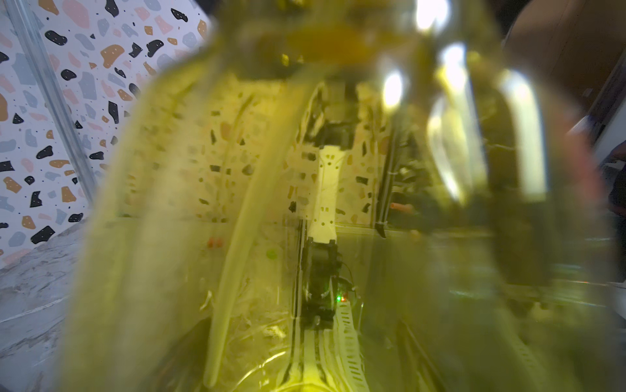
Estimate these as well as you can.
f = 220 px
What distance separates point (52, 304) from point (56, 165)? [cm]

Roughly 42.4 centimetres.

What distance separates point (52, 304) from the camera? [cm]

About 44.9 centimetres from the camera.

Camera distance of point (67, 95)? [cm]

Roughly 62.4 centimetres.

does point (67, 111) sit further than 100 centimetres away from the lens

No.

